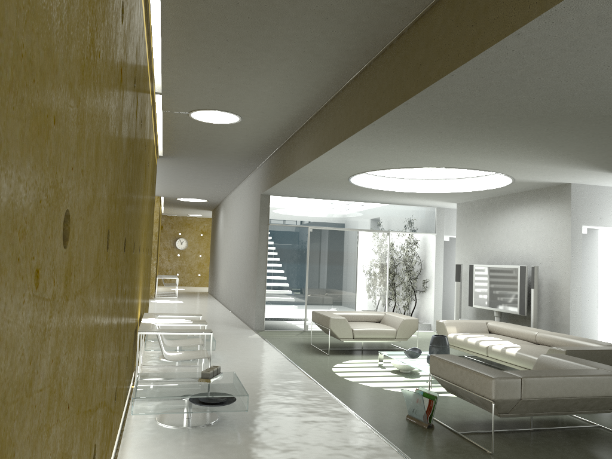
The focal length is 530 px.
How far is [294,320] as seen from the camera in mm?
10653

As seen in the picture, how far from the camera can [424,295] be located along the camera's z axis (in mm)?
11930

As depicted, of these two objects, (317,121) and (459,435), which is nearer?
(459,435)

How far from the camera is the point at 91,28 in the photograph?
1509 millimetres

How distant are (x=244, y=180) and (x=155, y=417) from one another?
8655mm

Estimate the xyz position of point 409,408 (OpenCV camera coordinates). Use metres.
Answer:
(0.94, 1.62, 4.79)

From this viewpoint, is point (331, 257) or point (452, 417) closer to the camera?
point (452, 417)

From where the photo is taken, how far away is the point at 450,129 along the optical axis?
16.5 feet

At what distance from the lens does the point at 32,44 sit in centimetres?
90

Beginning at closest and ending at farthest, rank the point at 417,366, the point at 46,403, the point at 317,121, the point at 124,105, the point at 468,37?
1. the point at 46,403
2. the point at 124,105
3. the point at 468,37
4. the point at 417,366
5. the point at 317,121

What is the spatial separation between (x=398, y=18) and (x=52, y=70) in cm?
354

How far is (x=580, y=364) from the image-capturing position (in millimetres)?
4790

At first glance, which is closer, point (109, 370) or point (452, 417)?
point (109, 370)

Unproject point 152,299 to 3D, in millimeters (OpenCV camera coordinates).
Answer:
(-4859, 2207, 16798)

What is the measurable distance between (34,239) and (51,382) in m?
0.41

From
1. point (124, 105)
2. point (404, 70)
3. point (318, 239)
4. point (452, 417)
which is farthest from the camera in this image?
point (318, 239)

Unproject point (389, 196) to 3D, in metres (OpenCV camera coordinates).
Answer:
(1.59, -0.63, 10.10)

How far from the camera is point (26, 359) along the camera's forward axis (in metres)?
0.98

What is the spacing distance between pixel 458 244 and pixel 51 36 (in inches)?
405

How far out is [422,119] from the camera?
15.5 feet

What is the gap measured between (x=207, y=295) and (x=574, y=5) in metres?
18.0

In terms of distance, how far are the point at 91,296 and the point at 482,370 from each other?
3373 mm

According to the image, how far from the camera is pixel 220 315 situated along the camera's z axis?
12.8m
